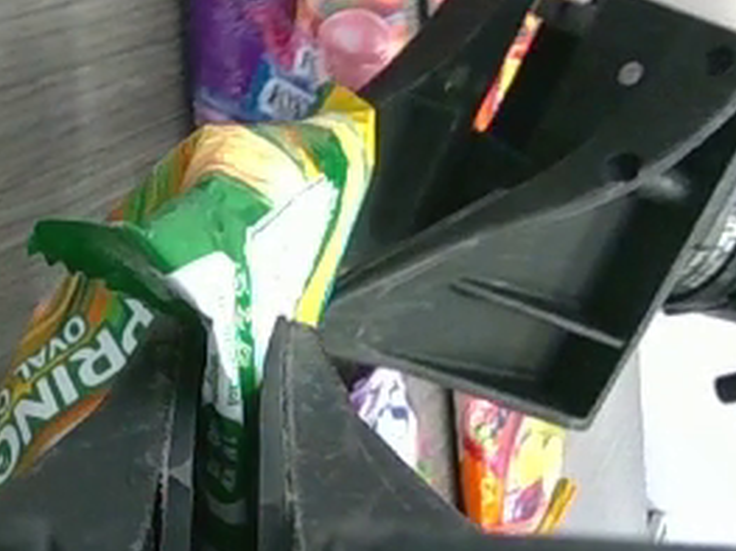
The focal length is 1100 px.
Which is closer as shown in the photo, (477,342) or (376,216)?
(477,342)

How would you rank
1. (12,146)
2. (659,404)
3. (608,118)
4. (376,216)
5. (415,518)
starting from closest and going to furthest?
(415,518) < (12,146) < (608,118) < (376,216) < (659,404)

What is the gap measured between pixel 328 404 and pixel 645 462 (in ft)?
2.991

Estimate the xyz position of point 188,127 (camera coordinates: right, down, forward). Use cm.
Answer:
(-5.2, -4.3, 31.1)

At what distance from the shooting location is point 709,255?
1.017ft

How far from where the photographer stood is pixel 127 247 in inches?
4.51

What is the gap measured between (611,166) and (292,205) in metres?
0.139

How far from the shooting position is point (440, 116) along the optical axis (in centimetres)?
29.7

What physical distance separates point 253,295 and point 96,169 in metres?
0.161

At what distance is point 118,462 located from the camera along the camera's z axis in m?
0.092

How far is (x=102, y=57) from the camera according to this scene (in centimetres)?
27.3

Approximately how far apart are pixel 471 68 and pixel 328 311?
95 mm

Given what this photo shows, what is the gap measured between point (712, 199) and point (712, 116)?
0.070 feet

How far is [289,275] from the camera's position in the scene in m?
0.138

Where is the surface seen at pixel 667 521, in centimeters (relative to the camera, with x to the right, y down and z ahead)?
(27.3, 22.6, 106.6)

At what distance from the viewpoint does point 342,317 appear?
0.787 ft

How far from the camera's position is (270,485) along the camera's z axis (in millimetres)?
91

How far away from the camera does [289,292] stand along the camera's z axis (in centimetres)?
13.9

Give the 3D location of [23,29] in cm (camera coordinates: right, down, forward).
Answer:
(-8.0, -5.7, 24.6)

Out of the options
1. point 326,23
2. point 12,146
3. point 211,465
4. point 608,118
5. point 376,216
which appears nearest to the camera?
point 211,465

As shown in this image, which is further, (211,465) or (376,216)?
(376,216)

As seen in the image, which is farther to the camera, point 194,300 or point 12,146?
point 12,146

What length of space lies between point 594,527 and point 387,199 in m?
0.561
